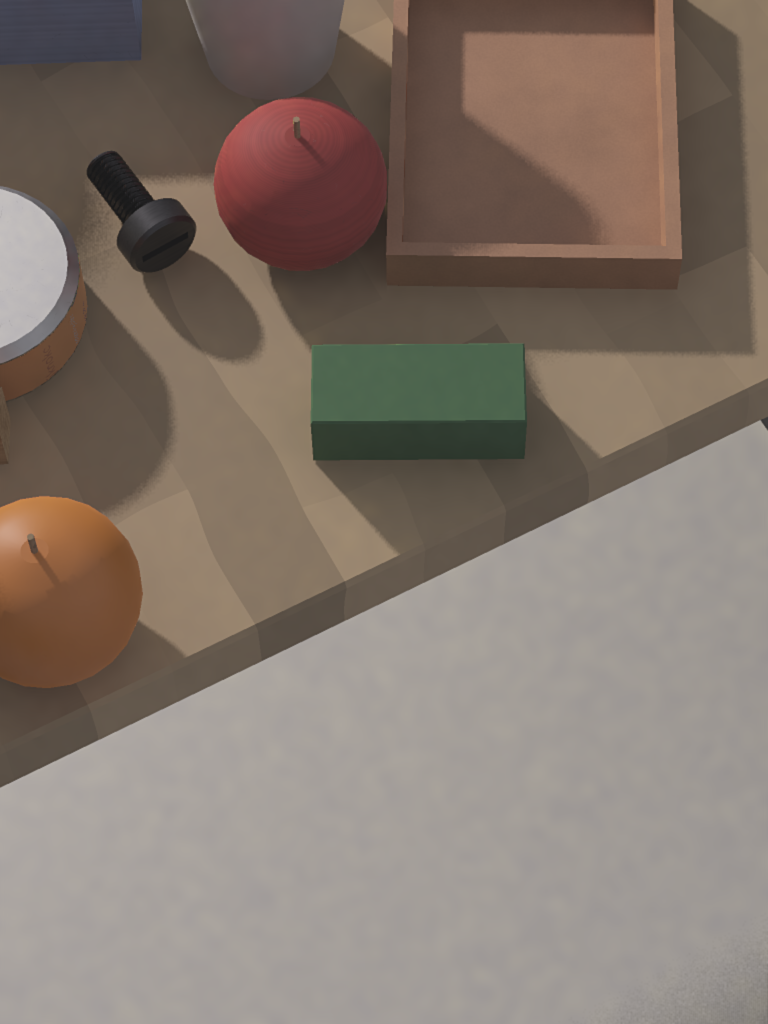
The depth of the bolt at (142,216) is 39.2 inches.
From where the picture was taken, the spot at (624,171) is about 40.8 inches away.
The distance between the camera and the block at (418,401) comes out to 37.6 inches.
The estimated depth of the spot at (81,38) from the camera is 41.6 inches.
The bolt at (142,216) lies at a distance from the spot at (605,14) of about 8.7 inches.
